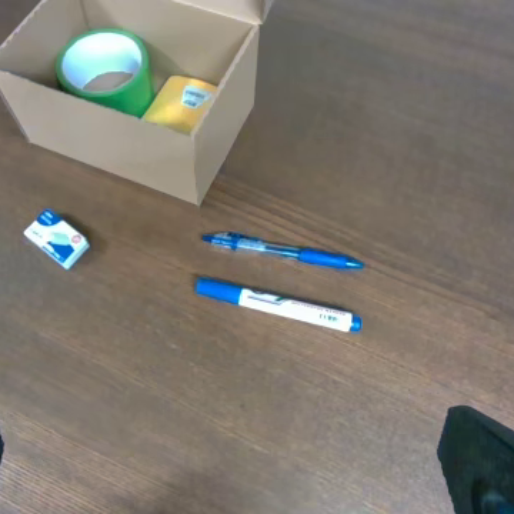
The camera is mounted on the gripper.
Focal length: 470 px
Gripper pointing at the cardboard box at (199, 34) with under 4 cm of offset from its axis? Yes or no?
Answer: no
